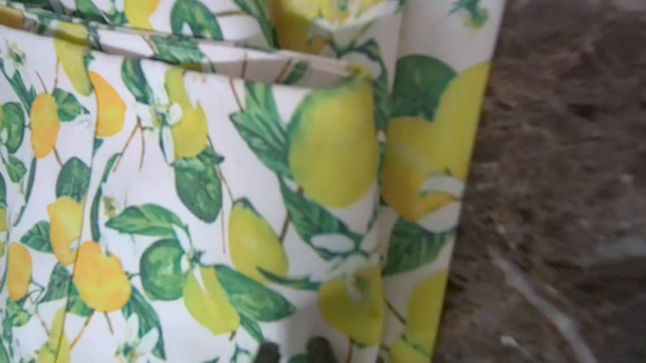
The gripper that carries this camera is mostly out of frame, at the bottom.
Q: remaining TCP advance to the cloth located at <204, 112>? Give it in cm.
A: 2.5 cm in the pointing direction.
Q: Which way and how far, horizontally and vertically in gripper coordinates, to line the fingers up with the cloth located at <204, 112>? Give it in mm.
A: It's 22 mm to the left and 56 mm up.
